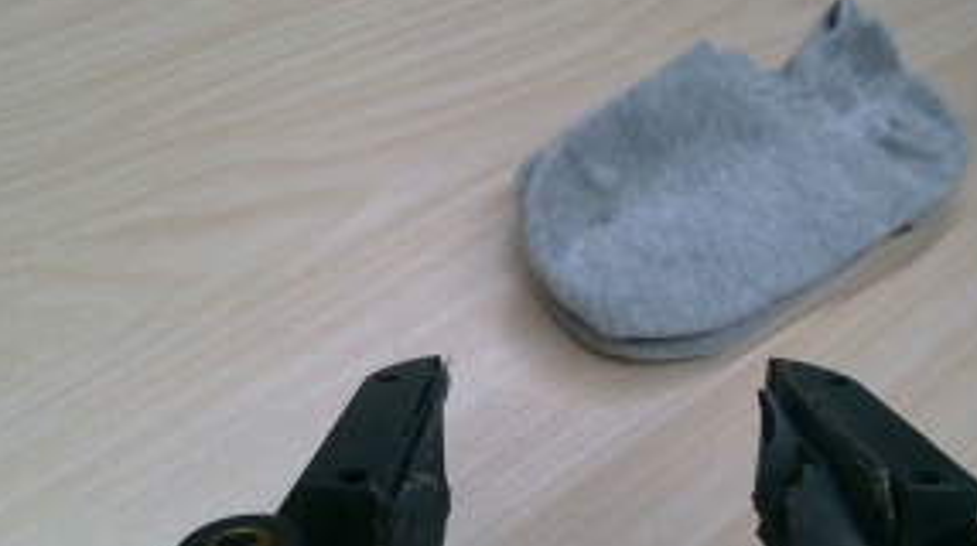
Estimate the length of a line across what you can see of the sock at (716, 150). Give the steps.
Real span: about 8.4 cm
Endpoints: (667, 62), (805, 310)
Apparent span = sqrt((805 - 667)^2 + (310 - 62)^2) = 284 px
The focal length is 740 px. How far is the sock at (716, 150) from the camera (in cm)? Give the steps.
Depth = focal length * real span / apparent span = 740 * 8.4 / 284 = 21.9 cm
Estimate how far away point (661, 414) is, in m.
0.18
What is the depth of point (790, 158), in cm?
22.1
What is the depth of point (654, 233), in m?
0.20
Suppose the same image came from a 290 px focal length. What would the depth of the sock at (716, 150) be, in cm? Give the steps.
Depth = focal length * real span / apparent span = 290 * 8.4 / 284 = 8.6 cm
